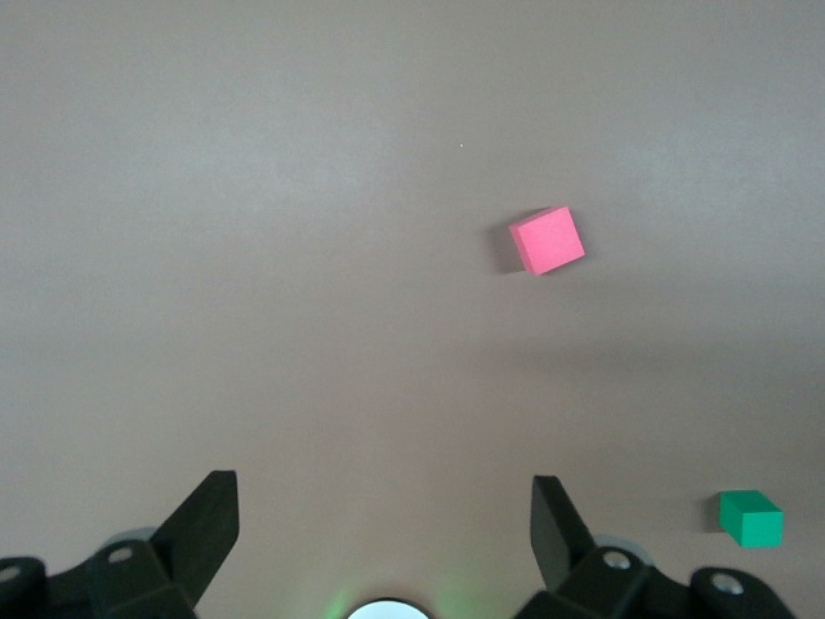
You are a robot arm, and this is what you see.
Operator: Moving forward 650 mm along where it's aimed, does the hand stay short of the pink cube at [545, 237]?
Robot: No
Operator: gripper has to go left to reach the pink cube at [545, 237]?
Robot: No
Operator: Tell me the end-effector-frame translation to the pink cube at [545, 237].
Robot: 154 mm to the right, then 113 mm up, then 405 mm forward
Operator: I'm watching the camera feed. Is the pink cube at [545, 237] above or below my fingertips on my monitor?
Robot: Above
